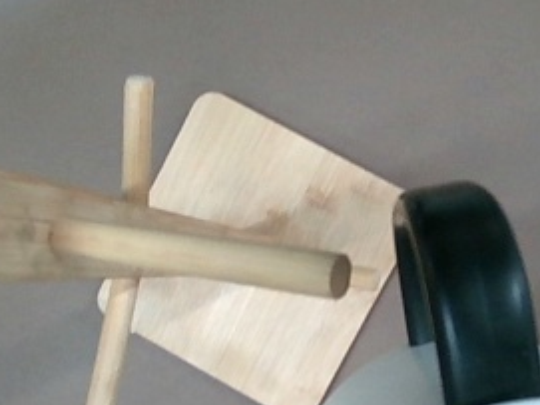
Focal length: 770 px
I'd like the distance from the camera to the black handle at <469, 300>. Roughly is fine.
approx. 12 cm
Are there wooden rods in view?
Yes, there are.
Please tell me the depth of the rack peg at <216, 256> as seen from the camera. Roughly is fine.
approx. 17 cm
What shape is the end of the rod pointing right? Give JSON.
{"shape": "round"}
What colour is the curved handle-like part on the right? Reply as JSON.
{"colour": "black"}
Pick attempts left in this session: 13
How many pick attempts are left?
There are 13 pick attempts left.
